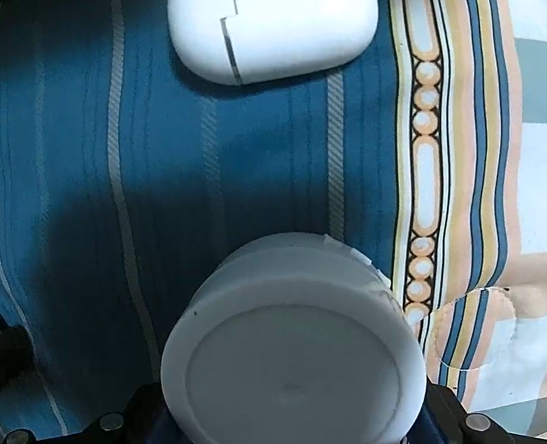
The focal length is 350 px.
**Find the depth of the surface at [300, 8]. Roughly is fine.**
about 3 in

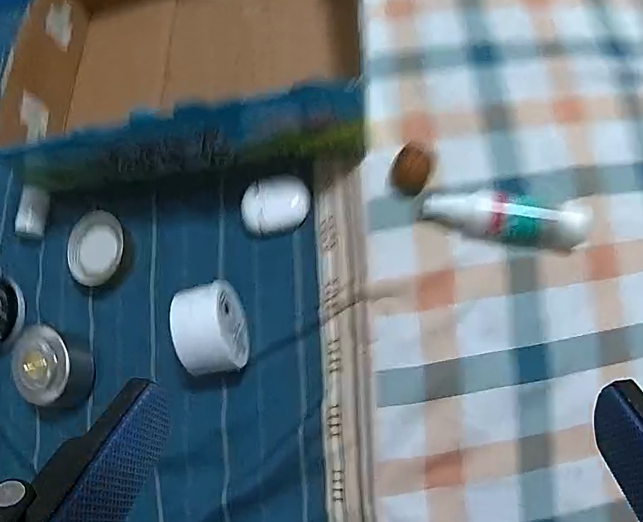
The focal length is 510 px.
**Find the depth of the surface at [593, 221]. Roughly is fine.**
about 16 in

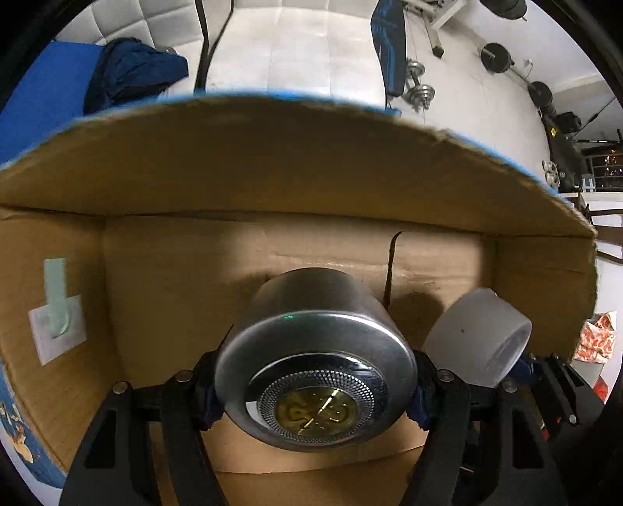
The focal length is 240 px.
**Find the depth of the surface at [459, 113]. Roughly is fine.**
about 38 in

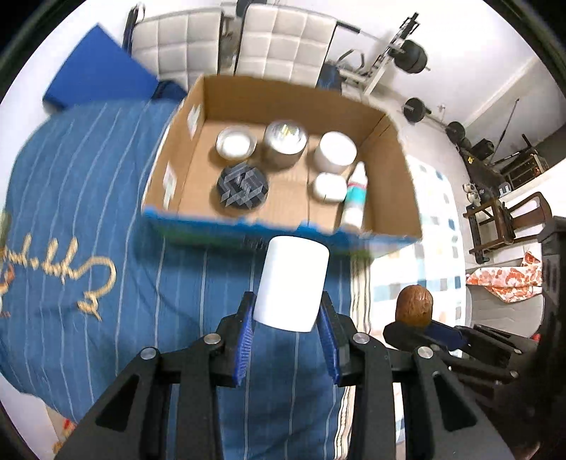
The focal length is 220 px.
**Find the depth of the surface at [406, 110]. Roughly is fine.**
about 67 in

